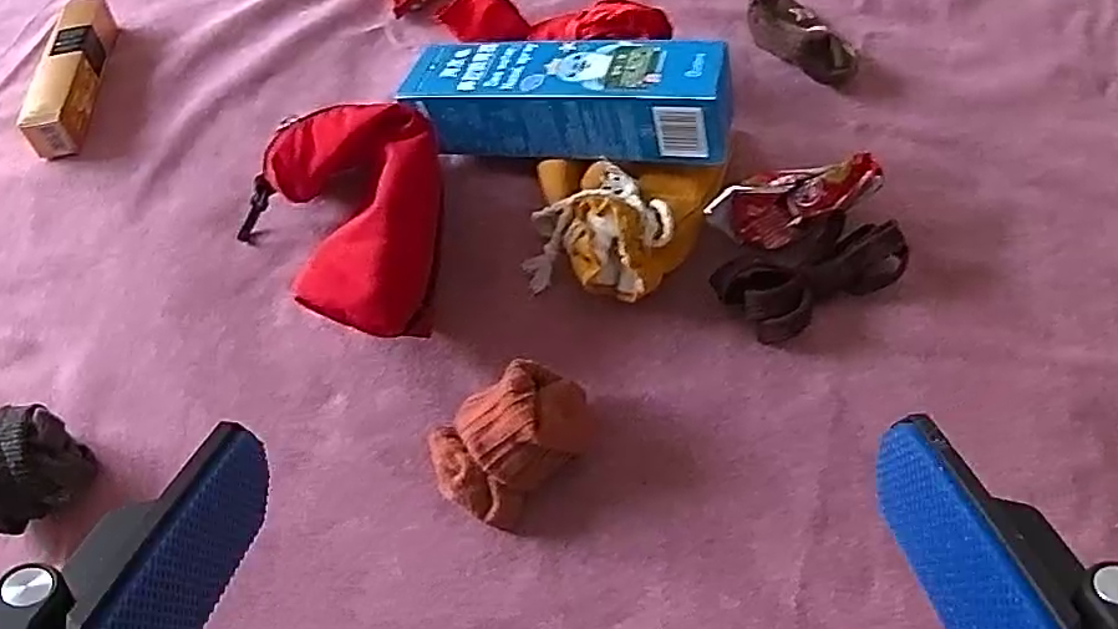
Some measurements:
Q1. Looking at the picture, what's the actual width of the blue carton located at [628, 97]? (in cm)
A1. About 6.0cm

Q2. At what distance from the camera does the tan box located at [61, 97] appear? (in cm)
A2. About 42.4cm

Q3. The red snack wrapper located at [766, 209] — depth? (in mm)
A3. About 389mm

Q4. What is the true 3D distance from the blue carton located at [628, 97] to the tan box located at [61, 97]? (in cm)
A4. About 37.1cm

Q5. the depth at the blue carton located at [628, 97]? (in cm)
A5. About 36.5cm

